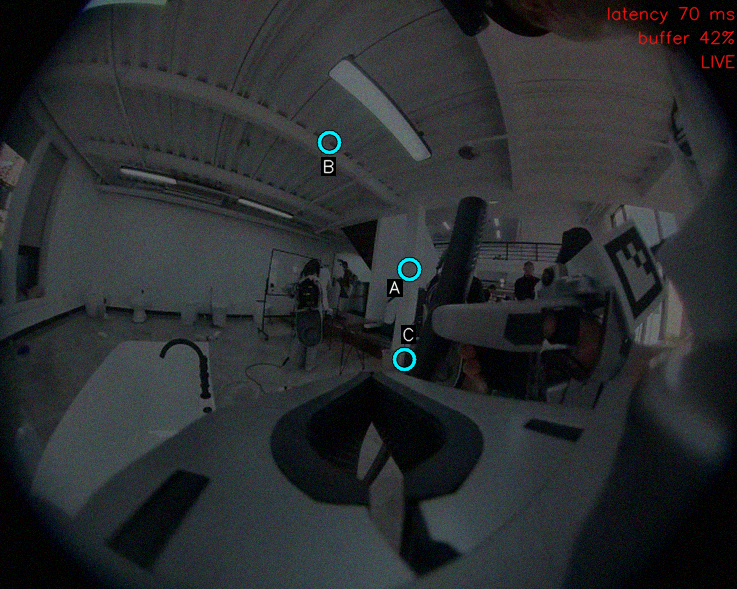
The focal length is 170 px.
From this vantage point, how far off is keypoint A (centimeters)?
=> 262 centimetres
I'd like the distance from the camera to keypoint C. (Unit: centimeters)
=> 260 centimetres
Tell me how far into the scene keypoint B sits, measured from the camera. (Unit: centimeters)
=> 170 centimetres
